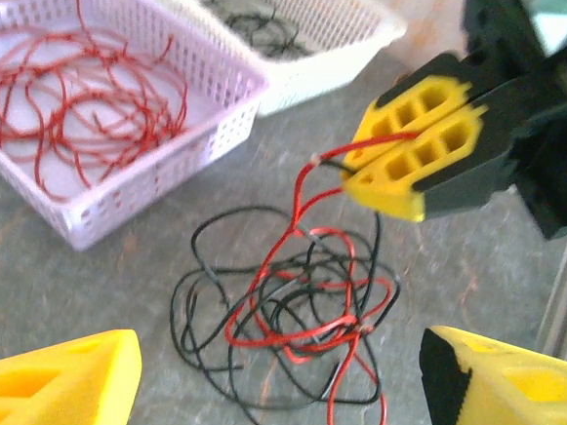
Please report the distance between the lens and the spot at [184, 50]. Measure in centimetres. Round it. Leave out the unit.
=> 46
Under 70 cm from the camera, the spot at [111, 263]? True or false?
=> True
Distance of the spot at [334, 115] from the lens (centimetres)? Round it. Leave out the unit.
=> 54
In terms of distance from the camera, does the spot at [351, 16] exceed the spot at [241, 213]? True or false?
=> True
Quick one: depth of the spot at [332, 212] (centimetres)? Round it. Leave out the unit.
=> 43
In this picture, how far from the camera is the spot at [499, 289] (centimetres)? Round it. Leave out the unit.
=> 42
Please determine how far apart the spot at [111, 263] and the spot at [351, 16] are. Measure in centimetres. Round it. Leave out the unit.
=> 48
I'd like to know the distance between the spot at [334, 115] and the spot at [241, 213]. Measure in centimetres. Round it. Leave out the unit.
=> 22
